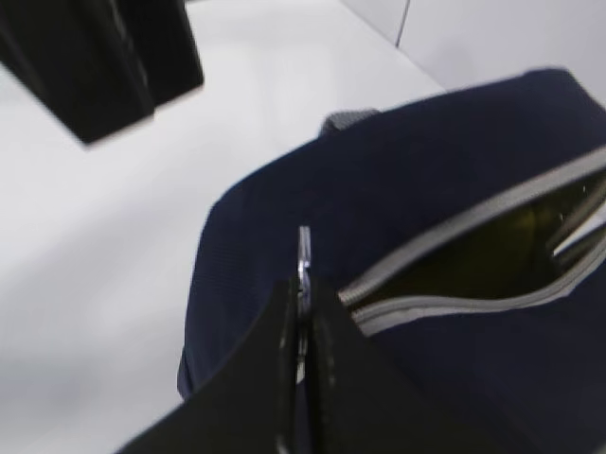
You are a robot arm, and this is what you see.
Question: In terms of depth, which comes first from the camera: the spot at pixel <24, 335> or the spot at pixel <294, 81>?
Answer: The spot at pixel <24, 335>

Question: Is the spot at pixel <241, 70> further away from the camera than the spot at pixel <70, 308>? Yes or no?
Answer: Yes

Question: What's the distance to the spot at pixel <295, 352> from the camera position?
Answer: 0.09 m

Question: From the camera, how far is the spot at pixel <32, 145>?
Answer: 0.45 m

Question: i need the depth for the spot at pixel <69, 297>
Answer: 0.35 m

